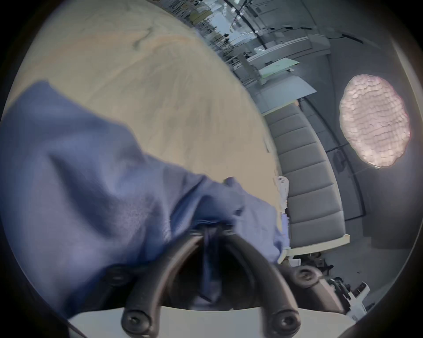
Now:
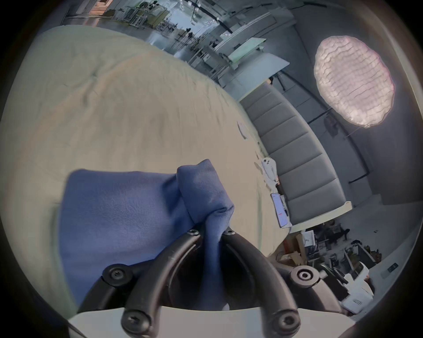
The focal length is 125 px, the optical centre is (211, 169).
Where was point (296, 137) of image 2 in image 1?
[312, 163]
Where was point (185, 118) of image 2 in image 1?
[223, 115]
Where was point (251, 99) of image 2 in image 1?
[276, 116]
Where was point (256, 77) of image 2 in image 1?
[283, 97]
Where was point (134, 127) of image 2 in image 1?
[178, 104]
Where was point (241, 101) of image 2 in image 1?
[266, 115]
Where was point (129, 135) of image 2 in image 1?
[173, 109]
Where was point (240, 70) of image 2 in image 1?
[267, 86]
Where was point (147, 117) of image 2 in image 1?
[191, 99]
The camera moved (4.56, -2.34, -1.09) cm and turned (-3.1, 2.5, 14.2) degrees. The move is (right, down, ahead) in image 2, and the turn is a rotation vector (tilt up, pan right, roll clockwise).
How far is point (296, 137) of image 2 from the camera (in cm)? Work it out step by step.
In image 1: (312, 163)
Lens distortion: too large to triangulate
Depth ≈ 65.7 cm
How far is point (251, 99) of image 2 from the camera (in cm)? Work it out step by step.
In image 1: (276, 116)
Lens distortion: too large to triangulate
Depth ≈ 95.3 cm
